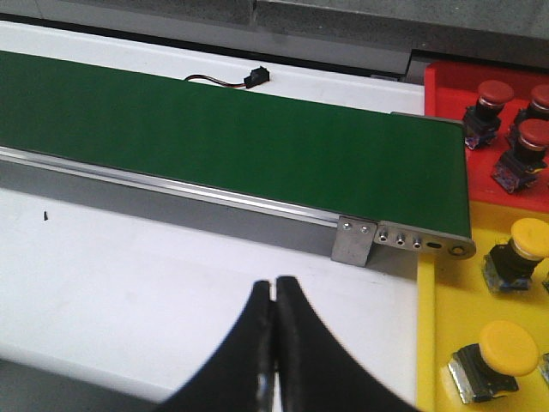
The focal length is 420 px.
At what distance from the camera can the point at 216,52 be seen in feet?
2.171

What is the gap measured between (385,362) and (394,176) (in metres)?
0.163

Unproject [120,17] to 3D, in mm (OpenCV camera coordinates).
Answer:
(-230, -271, 647)

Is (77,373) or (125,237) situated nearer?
(77,373)

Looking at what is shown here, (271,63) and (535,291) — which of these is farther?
(271,63)

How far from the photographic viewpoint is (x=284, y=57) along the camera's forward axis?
642 mm

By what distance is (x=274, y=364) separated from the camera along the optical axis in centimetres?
8.7

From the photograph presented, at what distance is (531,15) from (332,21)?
0.834 ft

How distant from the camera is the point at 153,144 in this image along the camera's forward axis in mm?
419

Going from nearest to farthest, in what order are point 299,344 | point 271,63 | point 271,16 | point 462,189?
point 299,344 → point 462,189 → point 271,16 → point 271,63

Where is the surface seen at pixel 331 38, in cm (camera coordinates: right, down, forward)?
(8.3, -22.0, 59.2)

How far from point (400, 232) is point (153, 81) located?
0.318 m

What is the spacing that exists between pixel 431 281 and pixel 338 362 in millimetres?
324

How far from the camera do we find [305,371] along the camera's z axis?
0.071 m

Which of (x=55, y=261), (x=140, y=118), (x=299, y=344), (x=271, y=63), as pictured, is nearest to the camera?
(x=299, y=344)

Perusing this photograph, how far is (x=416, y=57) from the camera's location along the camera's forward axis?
0.587m

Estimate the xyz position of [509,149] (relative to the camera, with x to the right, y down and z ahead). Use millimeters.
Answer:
(256, -50, 458)

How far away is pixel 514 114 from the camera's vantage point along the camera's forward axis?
1.845ft

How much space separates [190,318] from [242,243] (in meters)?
0.090

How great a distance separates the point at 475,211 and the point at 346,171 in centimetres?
14.6

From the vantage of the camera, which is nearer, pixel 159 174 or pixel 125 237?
pixel 159 174

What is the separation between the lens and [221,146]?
41.8 cm

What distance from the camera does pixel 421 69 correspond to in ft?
1.962
